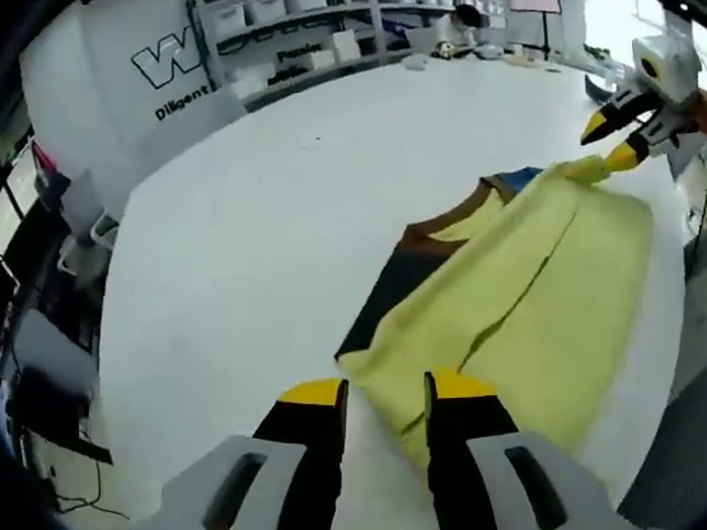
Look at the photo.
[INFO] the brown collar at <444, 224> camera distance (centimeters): 23.9
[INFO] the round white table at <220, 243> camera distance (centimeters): 30.8
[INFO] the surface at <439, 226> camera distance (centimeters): 23.8
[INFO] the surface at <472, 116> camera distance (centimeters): 41.4
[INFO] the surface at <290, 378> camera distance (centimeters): 17.9
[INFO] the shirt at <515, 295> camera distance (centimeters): 17.7
